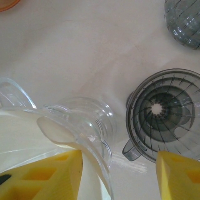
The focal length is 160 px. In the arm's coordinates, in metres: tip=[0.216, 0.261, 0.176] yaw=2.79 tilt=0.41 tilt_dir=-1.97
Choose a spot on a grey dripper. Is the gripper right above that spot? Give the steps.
Grey dripper: at (174, 115)
Spot straight below the gripper: (117, 116)
Gap right in the image ≈ 0.082 m
Gap up in the image ≈ 0.005 m
Image right, in the arm's axes = (cos(yaw), sin(yaw)) = (cos(2.79), sin(2.79)) = (-0.939, 0.344)
Image up, in the arm's axes = (-sin(yaw), cos(yaw)) = (-0.344, -0.939)
Move = gap right × image right + gap up × image up = 0.082 × (-0.939, 0.344) + 0.005 × (-0.344, -0.939) = (-0.079, 0.024) m
Goal = tip + move = (0.216, 0.261) + (-0.079, 0.024) = (0.137, 0.285) m
Distance to move = √((-0.079)² + 0.024²) = 0.083 m
Lined up (within 0.02 m)? 0.083 ≥ 0.02, so no
